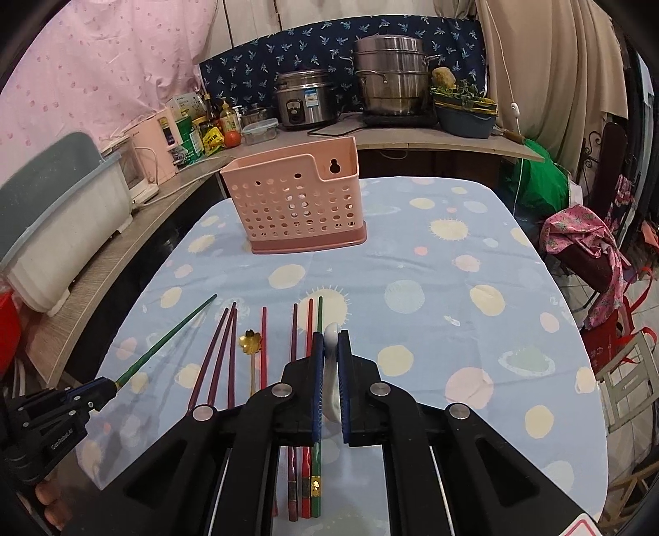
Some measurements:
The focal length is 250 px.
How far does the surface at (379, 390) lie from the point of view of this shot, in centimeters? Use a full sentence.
The range from the camera to the surface at (379, 390) is 7 centimeters.

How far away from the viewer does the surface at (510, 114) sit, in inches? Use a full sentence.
In camera coordinates, the surface at (510, 114) has a depth of 30 inches.

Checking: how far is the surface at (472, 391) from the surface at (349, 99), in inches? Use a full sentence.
The Euclidean distance from the surface at (472, 391) to the surface at (349, 99) measures 52 inches.

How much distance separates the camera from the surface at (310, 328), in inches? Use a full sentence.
In camera coordinates, the surface at (310, 328) has a depth of 11 inches.

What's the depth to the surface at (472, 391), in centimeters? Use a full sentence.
The camera sees the surface at (472, 391) at a depth of 19 centimeters.

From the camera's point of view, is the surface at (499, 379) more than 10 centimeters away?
Yes

